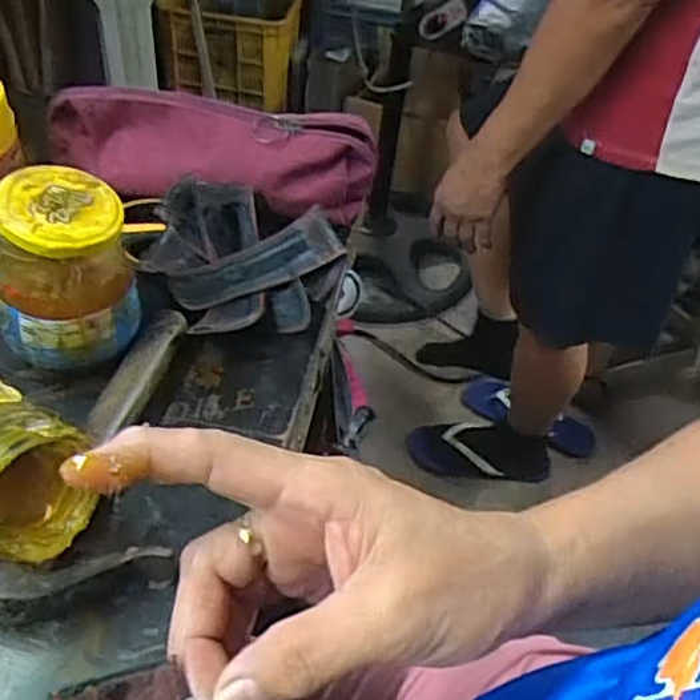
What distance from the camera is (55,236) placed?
352mm

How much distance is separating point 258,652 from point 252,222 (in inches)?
12.65

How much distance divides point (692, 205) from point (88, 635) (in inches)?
28.34

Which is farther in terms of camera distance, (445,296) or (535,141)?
(445,296)

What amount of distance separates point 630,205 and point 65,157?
0.579m

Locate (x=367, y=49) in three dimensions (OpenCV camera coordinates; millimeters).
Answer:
(51, -858, 2145)

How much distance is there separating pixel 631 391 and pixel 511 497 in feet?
1.197

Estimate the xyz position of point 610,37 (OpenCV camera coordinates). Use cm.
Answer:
(23.9, -28.7, 69.0)

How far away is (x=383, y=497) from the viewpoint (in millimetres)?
242

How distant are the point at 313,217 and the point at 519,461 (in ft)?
3.063

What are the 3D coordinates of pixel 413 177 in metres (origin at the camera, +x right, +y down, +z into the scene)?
(0.160, -0.436, 1.900)

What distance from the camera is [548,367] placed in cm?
111.6

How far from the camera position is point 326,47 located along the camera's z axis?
6.973 feet

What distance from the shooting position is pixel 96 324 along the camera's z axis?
389 millimetres

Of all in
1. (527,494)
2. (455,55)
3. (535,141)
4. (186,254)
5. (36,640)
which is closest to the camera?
(36,640)

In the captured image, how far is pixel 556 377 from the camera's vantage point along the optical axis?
1.128 meters

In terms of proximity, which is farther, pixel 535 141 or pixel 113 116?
pixel 535 141

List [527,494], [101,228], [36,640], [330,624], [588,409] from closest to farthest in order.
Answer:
1. [330,624]
2. [36,640]
3. [101,228]
4. [527,494]
5. [588,409]

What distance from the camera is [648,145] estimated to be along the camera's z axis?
2.508 ft

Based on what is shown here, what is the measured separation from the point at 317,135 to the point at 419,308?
44.40 inches

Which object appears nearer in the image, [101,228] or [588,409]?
[101,228]

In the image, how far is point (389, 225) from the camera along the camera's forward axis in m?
1.741

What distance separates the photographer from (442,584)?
230mm
